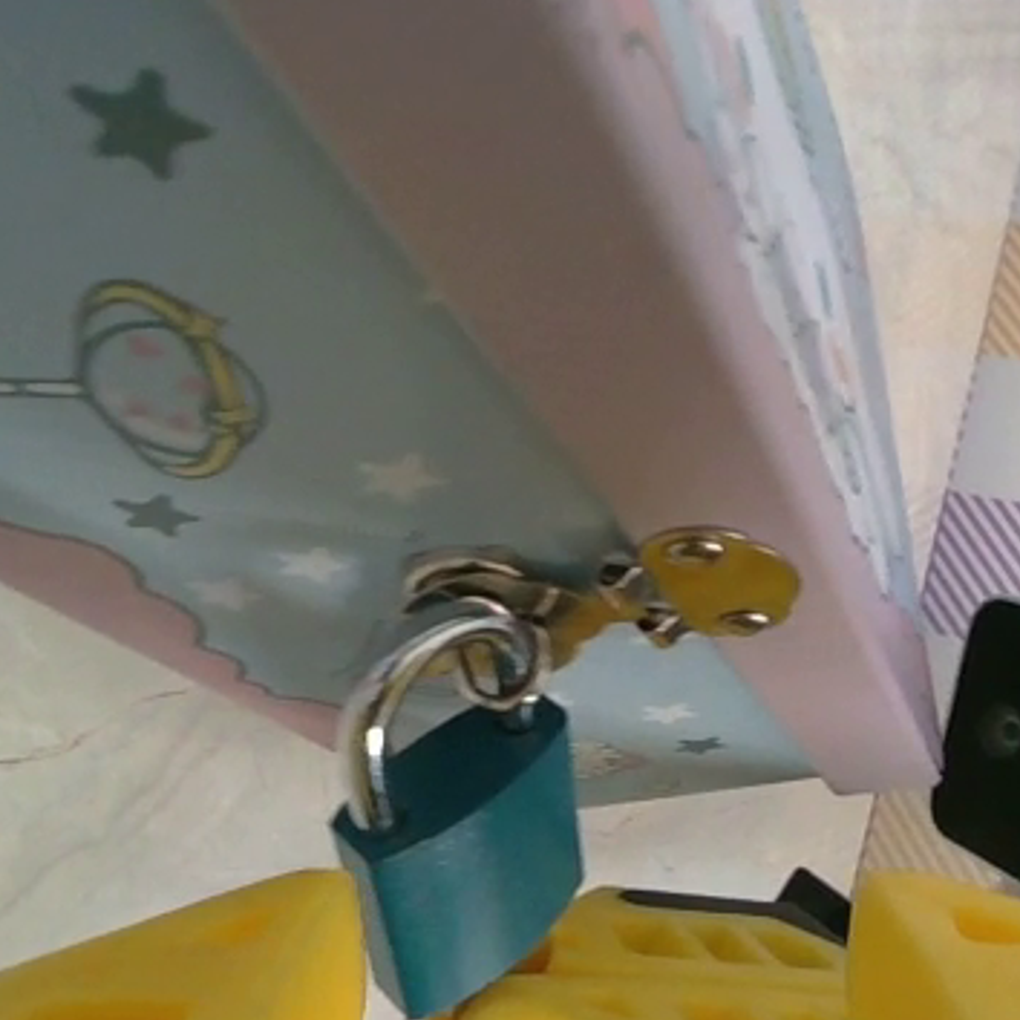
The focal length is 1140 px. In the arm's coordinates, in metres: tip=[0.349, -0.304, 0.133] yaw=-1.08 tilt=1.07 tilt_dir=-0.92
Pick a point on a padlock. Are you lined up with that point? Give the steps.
Padlock: pixel (456, 831)
Spot straight below the gripper: (402, 857)
Error right in the image ~ 0.005 m
Error up in the image ~ 0.001 m
Image right, in the arm's axes = (cos(yaw), sin(yaw)) = (cos(-1.08), sin(-1.08)) = (0.471, -0.882)
Image up, in the arm's axes = (-sin(yaw), cos(yaw)) = (0.882, 0.471)
Move = error right * image right + error up * image up = 0.005 * (0.471, -0.882) + 0.001 * (0.882, 0.471) = (0.003, -0.004) m
New position = tip + move = (0.349, -0.304) + (0.003, -0.004) = (0.352, -0.308) m
Distance to move = sqrt(0.003**2 + (-0.004)**2) = 0.005 m
Lined up (within 0.02 m)? 0.005 < 0.02, so yes
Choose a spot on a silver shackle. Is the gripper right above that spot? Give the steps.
Silver shackle: pixel (471, 620)
Spot straight below the gripper: (402, 857)
Error right in the image ~ 0.014 m
Error up in the image ~ 0.018 m
Image right, in the arm's axes = (cos(yaw), sin(yaw)) = (cos(-1.08), sin(-1.08)) = (0.471, -0.882)
Image up, in the arm's axes = (-sin(yaw), cos(yaw)) = (0.882, 0.471)
Move = error right * image right + error up * image up = 0.014 * (0.471, -0.882) + 0.018 * (0.882, 0.471) = (0.022, -0.004) m
New position = tip + move = (0.349, -0.304) + (0.022, -0.004) = (0.371, -0.308) m
Distance to move = sqrt(0.022**2 + (-0.004)**2) = 0.022 m
Lined up (within 0.02 m)? 0.022 >= 0.02, so no
